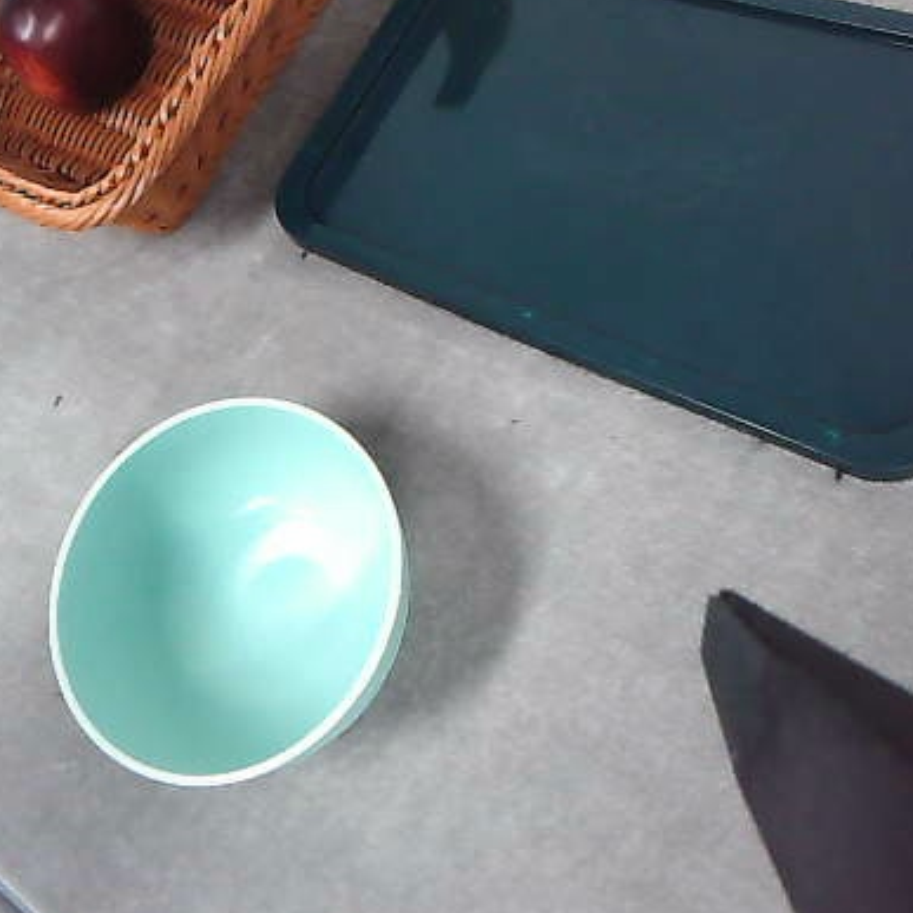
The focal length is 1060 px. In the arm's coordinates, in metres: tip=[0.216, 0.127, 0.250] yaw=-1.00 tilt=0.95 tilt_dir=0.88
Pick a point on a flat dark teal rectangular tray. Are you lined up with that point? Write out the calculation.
Flat dark teal rectangular tray: at (701, 192)
Where the gripper would land, going straight down: (649, 842)
Gap right in the image ≈ 0.049 m
Gap up in the image ≈ 0.209 m
Image right, in the arm's axes = (cos(yaw), sin(yaw)) = (cos(-1.00), sin(-1.00)) = (0.540, -0.841)
Image up, in the arm's axes = (-sin(yaw), cos(yaw)) = (0.841, 0.540)
Move = gap right · image right + gap up · image up = 0.049 · (0.540, -0.841) + 0.209 · (0.841, 0.540) = (0.202, 0.072) m
Goal = tip + move = (0.216, 0.127) + (0.202, 0.072) = (0.418, 0.199) m
Length of the move = √(0.202² + 0.072²) = 0.214 m
Lined up (within 0.02 m)? 0.214 ≥ 0.02, so no
